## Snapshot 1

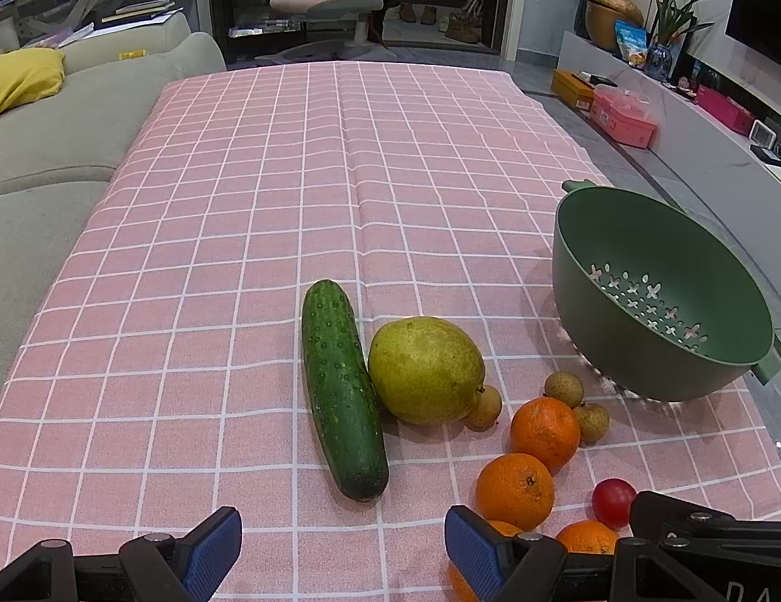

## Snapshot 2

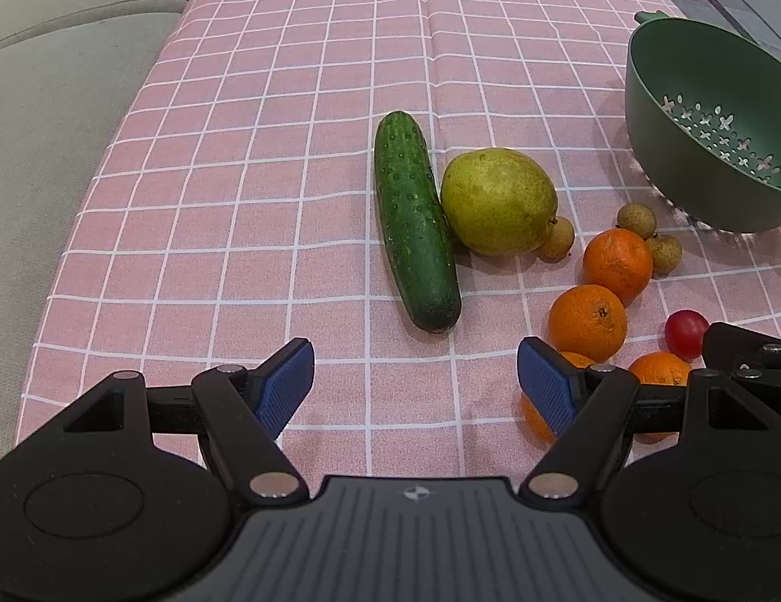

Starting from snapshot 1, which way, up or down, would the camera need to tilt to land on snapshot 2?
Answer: down
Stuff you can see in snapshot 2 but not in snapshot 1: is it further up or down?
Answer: down
